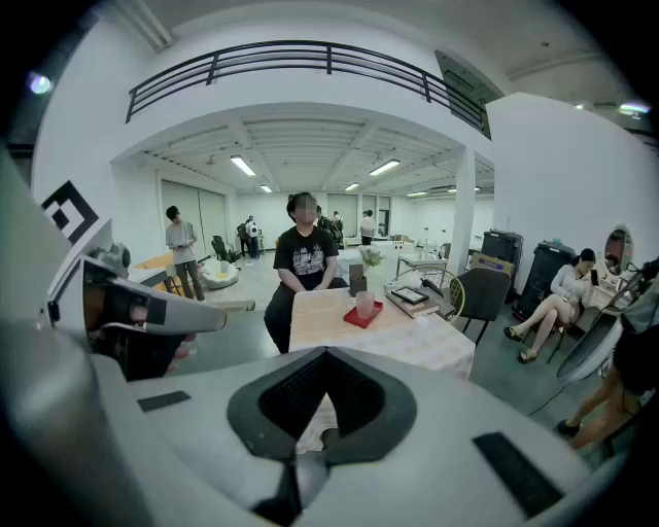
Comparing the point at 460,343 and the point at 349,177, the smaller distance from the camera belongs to the point at 460,343.
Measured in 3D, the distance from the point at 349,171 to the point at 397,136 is 7 ft.
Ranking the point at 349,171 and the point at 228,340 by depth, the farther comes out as the point at 349,171.
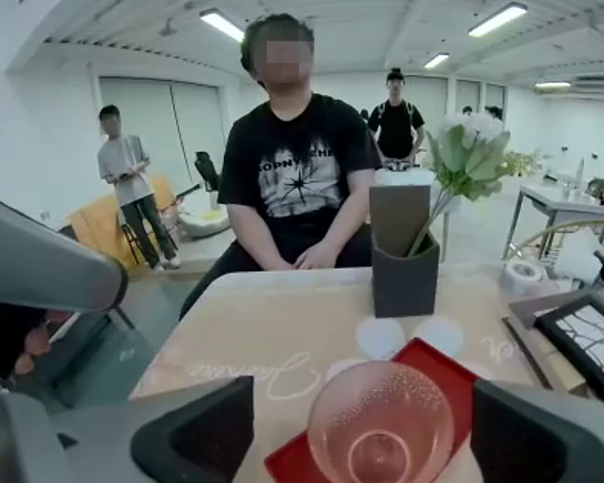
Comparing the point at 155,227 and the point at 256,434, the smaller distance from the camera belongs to the point at 256,434.
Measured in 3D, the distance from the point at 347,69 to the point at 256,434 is 18 ft.
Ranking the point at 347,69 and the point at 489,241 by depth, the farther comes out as the point at 347,69.
